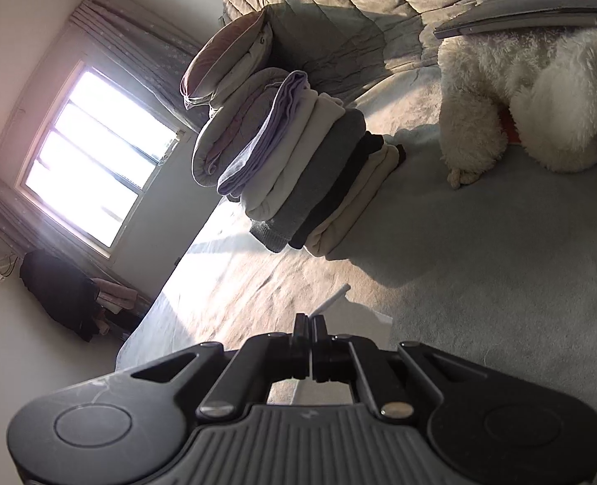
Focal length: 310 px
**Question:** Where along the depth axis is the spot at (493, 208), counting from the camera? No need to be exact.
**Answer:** roughly 23 centimetres

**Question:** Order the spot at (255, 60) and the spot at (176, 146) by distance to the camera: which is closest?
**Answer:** the spot at (255, 60)

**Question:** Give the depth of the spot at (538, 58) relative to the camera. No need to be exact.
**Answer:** roughly 16 centimetres

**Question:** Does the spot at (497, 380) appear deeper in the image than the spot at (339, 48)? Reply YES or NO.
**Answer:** NO

